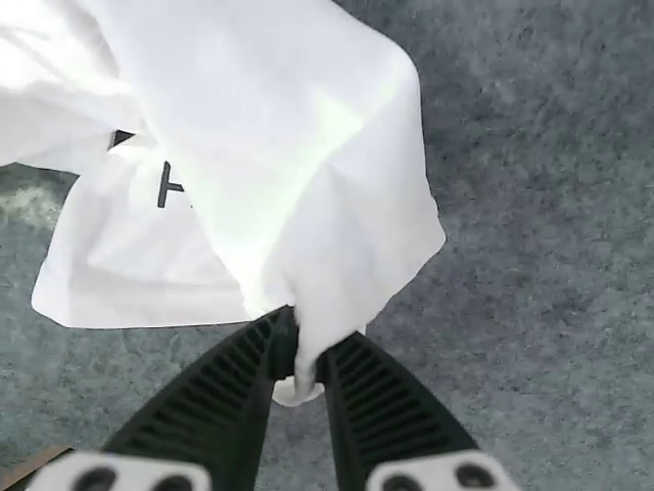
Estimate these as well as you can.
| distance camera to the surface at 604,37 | 19.8 centimetres |
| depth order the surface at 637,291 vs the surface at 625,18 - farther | the surface at 637,291 |
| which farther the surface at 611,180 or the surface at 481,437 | the surface at 481,437 |
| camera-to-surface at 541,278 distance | 23.6 centimetres |
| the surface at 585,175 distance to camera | 21.9 centimetres |
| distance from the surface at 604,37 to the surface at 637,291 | 12.8 centimetres |
